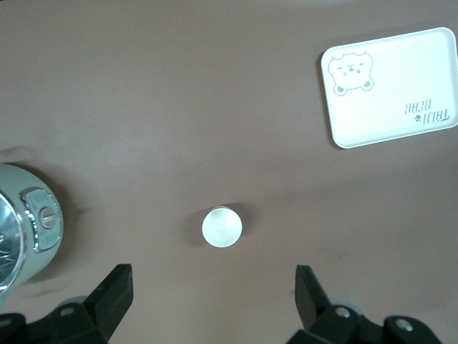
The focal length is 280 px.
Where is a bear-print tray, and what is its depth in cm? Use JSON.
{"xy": [389, 86], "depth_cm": 61.7}
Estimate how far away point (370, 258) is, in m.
0.649
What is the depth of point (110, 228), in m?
0.606
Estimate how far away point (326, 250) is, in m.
0.641
